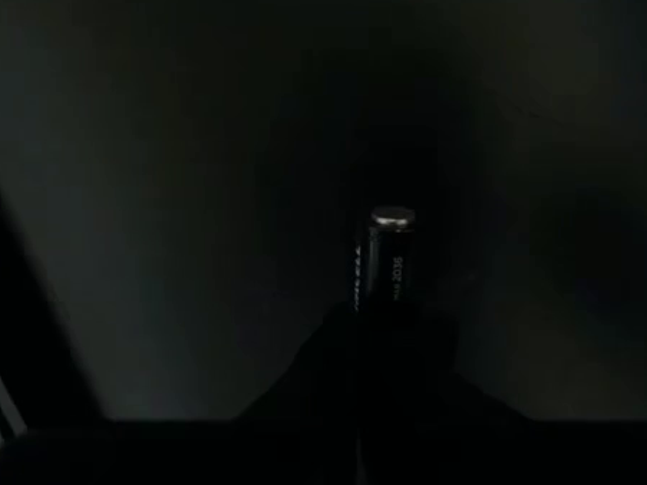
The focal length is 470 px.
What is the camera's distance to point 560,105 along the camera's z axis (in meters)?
0.115

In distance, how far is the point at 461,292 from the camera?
0.133 meters

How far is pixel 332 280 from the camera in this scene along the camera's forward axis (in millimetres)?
139

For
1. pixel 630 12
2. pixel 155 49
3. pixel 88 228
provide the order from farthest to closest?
1. pixel 88 228
2. pixel 155 49
3. pixel 630 12

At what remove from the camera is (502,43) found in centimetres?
11.4

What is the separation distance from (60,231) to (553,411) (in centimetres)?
16.4

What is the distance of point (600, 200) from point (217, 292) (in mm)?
111

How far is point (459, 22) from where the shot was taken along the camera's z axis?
11.4cm

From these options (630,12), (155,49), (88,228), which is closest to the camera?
(630,12)

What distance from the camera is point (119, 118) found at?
13.7 cm

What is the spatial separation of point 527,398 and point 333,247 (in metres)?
0.072

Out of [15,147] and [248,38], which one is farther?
[15,147]

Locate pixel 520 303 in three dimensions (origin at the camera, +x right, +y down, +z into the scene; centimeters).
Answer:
(5.4, 1.7, 13.0)

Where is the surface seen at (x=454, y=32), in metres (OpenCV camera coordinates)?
(0.032, -0.051, 0.115)

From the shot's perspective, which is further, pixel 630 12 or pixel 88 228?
pixel 88 228

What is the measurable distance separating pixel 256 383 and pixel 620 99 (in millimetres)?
130

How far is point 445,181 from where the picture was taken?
0.411 ft

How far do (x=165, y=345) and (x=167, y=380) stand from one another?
0.014 m

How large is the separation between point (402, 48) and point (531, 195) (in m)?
0.050

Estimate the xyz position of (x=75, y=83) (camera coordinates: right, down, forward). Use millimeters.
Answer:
(-75, -48, 136)

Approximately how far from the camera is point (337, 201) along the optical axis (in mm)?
132

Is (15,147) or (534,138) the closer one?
(534,138)

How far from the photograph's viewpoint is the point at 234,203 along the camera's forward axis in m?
0.138
